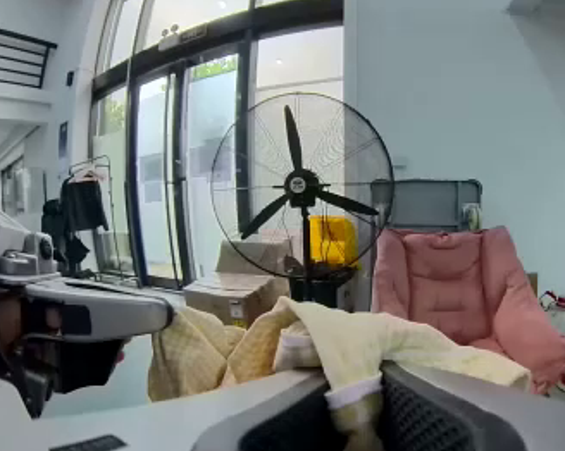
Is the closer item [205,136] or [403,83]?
[403,83]

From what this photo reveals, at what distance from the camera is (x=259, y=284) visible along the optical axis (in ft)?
5.706

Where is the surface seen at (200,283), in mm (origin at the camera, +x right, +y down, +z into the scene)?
(-578, 393, 1847)

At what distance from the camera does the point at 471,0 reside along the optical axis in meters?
1.197

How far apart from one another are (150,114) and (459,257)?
10.890 ft

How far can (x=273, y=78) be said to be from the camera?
7.450 ft

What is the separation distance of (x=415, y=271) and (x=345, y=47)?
1.624 m

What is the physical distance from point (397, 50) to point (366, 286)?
5.526 feet

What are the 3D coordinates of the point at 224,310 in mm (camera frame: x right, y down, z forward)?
(-365, 513, 1601)

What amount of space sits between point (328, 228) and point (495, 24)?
1946 mm

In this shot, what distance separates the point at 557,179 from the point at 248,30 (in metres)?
2.911

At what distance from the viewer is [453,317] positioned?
922 mm

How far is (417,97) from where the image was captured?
58.50 inches

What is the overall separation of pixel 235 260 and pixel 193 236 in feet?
3.395

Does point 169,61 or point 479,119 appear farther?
point 169,61

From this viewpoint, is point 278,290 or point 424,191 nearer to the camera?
point 424,191

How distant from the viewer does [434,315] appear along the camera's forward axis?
958 mm

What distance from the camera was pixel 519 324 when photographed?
0.638 metres

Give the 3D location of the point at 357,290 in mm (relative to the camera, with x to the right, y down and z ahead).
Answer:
(505, 454, 1726)

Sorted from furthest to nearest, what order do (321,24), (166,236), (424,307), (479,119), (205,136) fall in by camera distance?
(166,236), (205,136), (321,24), (479,119), (424,307)

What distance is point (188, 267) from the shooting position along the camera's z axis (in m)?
2.890

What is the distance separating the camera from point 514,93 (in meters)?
1.194

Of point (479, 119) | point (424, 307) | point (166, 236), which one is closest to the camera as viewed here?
point (424, 307)
